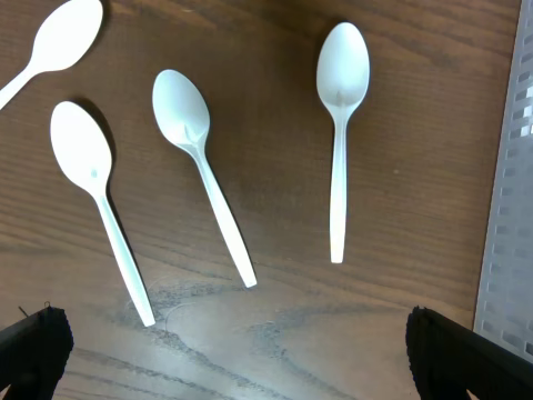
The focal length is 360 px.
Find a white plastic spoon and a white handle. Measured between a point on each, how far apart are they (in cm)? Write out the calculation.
White plastic spoon: at (343, 62), depth ≈ 25.3 cm
White handle: at (121, 250), depth ≈ 26.2 cm
Difference in the image plane ≈ 20.7 cm
Depth difference = 26.2 − 25.3 = 0.9 cm
Straight-line distance = √(difference in the image plane² + depth difference²) = √(20.7² + 0.9²) = 20.7 cm
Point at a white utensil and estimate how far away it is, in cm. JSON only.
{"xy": [69, 28], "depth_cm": 25.4}
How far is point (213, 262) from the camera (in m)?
0.263
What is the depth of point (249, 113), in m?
0.264
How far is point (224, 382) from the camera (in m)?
0.263
